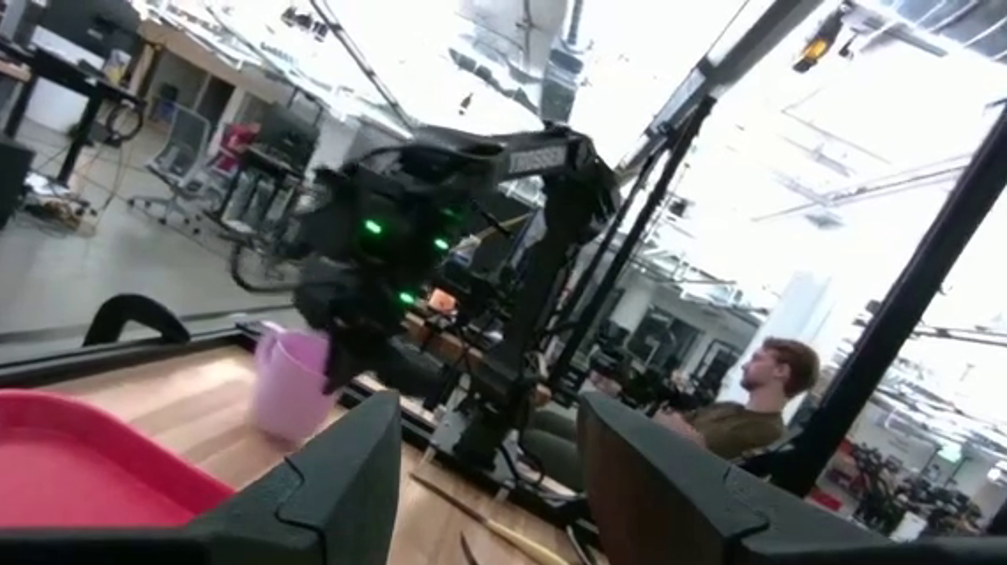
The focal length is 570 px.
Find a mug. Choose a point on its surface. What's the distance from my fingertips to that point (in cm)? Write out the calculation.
Where the fingertips would meet: pixel (498, 423), depth: about 11.0 cm
Mug: pixel (294, 406), depth: about 58.9 cm
Forward = object depth - fingertip depth = 58.9 - 11.0 = 47.9 cm
Right of the fingertips: about -16.6 cm
Down from the fingertips: about 6.7 cm
Total distance = sqrt(forward^2 + right^2 + down^2) = sqrt(47.9^2 + (-16.6)^2 + 6.7^2) = 51.1 cm
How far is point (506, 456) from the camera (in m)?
0.79
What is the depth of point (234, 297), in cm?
429.5
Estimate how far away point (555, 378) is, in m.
1.89
